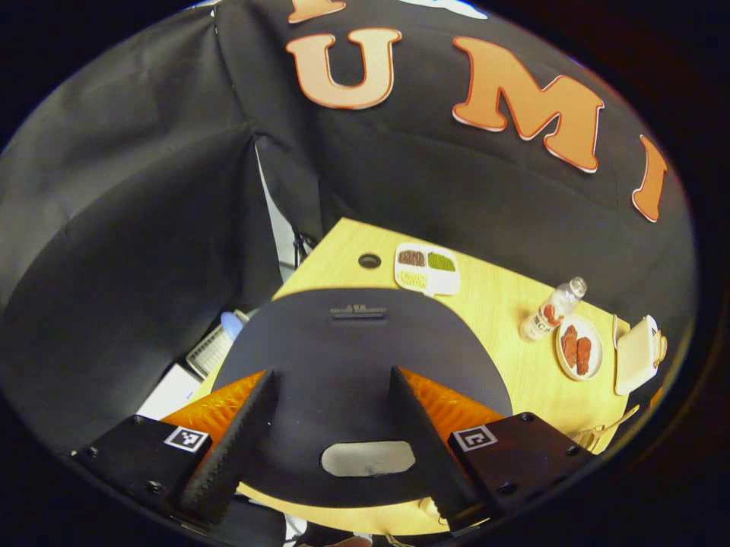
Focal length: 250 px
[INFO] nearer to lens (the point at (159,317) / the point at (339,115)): The point at (339,115)
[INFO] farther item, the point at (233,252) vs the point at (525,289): The point at (233,252)
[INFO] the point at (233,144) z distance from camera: 23.6 inches
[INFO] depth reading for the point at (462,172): 18.2 inches
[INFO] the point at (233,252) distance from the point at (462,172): 33.9 inches
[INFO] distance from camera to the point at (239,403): 3.9 inches
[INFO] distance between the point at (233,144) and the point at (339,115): 14.9 inches
